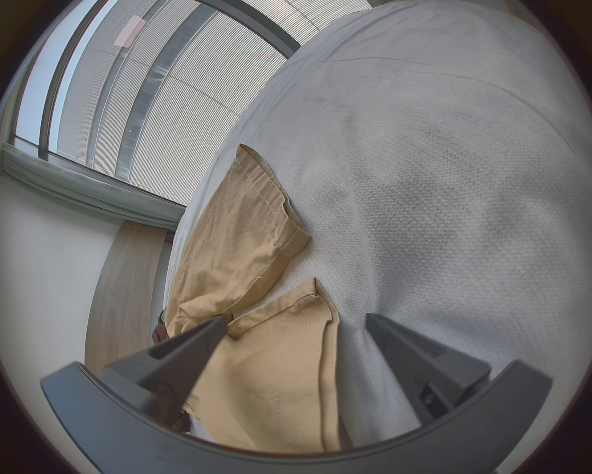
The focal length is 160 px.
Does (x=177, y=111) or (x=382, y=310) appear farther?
(x=177, y=111)

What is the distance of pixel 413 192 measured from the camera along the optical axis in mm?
72

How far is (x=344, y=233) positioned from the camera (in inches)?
3.89

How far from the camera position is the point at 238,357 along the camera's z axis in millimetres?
124

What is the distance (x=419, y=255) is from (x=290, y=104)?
31.8 centimetres

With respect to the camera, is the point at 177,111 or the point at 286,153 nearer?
the point at 286,153

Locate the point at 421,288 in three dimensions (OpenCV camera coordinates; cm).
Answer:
(5.9, 2.4, 6.1)

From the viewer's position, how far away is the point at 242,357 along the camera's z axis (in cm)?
12.1

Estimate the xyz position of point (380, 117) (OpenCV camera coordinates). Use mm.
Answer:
(66, -94, 98)

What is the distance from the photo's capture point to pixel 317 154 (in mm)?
138

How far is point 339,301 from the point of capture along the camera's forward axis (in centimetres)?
9.0

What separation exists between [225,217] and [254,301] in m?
0.14

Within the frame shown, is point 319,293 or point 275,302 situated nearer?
point 319,293

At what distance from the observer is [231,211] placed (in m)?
0.21

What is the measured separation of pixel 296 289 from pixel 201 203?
574 mm

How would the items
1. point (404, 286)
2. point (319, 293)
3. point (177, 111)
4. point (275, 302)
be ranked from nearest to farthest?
point (404, 286) → point (319, 293) → point (275, 302) → point (177, 111)

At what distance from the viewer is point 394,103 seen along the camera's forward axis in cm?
9.1

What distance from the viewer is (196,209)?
54.8 centimetres

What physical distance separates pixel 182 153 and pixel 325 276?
4.142 ft

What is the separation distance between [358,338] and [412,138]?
123mm

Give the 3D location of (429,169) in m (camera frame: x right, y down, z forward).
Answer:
(0.072, -0.037, 0.067)

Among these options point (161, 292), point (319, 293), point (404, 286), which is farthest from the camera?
point (161, 292)

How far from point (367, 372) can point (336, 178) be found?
0.415 feet
